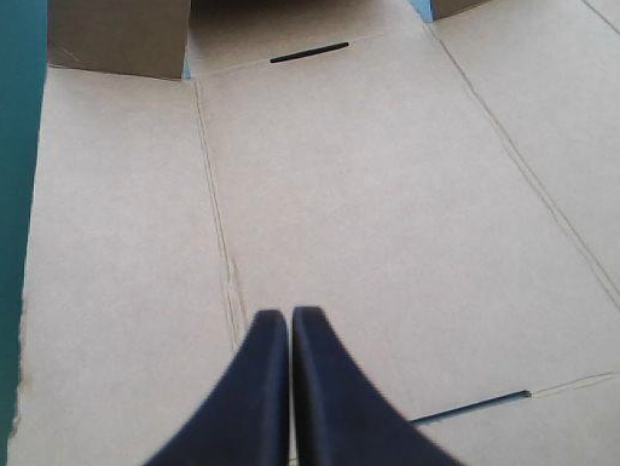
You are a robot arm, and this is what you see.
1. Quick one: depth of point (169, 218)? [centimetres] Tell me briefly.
The depth of point (169, 218) is 35.3cm.
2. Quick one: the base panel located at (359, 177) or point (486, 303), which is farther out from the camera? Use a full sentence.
Between point (486, 303) and the base panel located at (359, 177), the more distant from the lens is the base panel located at (359, 177).
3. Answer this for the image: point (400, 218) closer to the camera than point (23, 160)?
yep
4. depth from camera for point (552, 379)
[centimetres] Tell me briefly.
Measured from the camera, point (552, 379) is 27.4cm away.
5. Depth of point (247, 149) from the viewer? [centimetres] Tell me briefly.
The camera is separated from point (247, 149) by 38.5cm.
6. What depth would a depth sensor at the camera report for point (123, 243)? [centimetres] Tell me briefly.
Point (123, 243) has a depth from the camera of 34.3cm.
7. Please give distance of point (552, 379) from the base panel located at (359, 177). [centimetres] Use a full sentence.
The vector from point (552, 379) to the base panel located at (359, 177) has a length of 15.0cm.
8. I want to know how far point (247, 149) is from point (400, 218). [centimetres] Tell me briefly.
Measured in 3D, the distance from point (247, 149) to point (400, 218) is 11.3cm.
